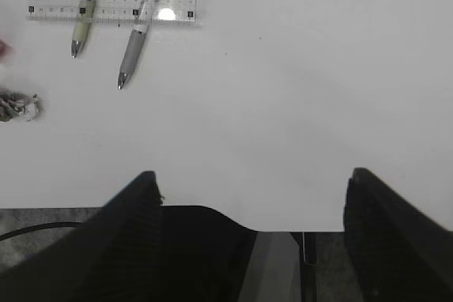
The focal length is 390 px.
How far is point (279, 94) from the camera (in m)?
0.342
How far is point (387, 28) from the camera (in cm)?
32.7
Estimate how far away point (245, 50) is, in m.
0.345
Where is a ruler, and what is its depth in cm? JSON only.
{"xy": [53, 4], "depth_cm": 35.7}
